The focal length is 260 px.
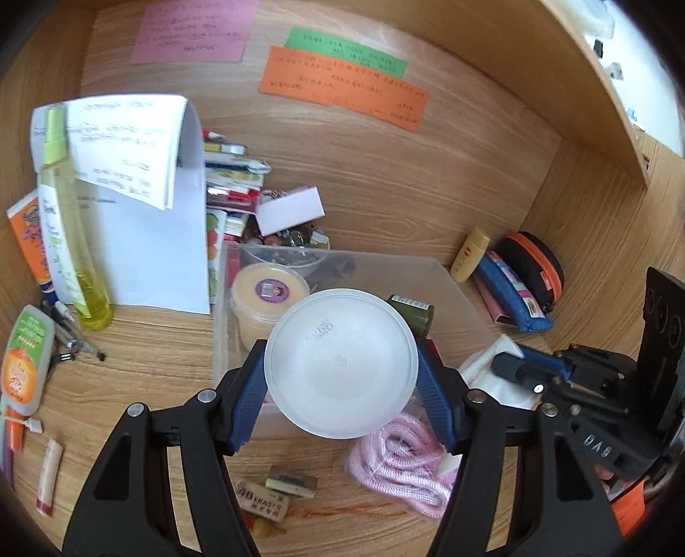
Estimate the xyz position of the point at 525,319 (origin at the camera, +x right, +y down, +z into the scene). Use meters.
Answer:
(0.277, 0.064, 0.327)

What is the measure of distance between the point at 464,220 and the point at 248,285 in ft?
1.255

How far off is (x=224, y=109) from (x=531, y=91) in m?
0.444

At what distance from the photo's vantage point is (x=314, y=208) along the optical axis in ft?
0.897

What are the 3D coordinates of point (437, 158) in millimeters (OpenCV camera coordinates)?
(139, -175, 340)

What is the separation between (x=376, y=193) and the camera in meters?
0.358

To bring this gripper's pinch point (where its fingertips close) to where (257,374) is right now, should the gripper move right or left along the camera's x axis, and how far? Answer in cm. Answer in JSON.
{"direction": "left", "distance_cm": 3.3}

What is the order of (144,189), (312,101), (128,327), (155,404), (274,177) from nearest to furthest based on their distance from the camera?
1. (144,189)
2. (155,404)
3. (128,327)
4. (312,101)
5. (274,177)

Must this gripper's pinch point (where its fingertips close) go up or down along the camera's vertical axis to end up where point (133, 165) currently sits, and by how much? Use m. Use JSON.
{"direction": "up", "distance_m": 0.104}

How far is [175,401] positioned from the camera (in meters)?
0.171

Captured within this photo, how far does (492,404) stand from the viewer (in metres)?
0.068

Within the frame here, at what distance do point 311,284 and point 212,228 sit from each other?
0.422 ft

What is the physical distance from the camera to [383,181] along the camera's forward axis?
349mm

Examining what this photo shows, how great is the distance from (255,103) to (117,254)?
221 millimetres

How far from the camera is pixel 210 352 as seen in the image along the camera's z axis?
220mm

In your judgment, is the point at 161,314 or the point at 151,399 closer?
the point at 151,399

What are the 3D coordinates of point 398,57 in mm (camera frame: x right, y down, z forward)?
(68, -269, 233)

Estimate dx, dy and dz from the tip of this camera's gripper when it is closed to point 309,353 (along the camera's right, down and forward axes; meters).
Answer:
(-0.013, -0.004, -0.026)

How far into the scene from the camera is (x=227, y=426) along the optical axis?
0.217 ft

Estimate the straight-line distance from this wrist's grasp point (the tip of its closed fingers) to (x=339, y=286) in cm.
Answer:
18.4

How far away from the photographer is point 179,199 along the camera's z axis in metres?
0.171

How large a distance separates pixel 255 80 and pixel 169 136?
7.44 inches

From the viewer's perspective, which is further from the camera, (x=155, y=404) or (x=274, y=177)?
(x=274, y=177)

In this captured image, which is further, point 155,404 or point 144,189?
point 155,404

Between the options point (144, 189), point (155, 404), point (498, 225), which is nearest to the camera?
point (144, 189)

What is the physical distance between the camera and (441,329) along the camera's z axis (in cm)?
30.9

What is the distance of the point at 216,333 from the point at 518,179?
51.9 centimetres
